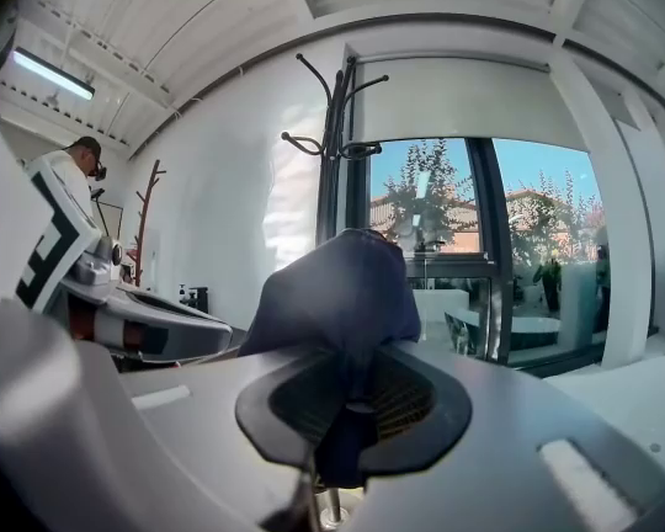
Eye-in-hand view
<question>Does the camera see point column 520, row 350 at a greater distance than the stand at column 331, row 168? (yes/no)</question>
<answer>Yes</answer>
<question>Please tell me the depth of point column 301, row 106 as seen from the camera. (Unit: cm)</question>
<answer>79.4 cm</answer>
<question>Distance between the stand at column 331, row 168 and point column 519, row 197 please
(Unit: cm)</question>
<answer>96.3 cm</answer>
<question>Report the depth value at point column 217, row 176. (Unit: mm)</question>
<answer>978 mm</answer>
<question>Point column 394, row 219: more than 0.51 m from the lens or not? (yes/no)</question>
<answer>Yes</answer>
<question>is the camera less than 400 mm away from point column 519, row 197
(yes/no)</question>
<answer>No</answer>
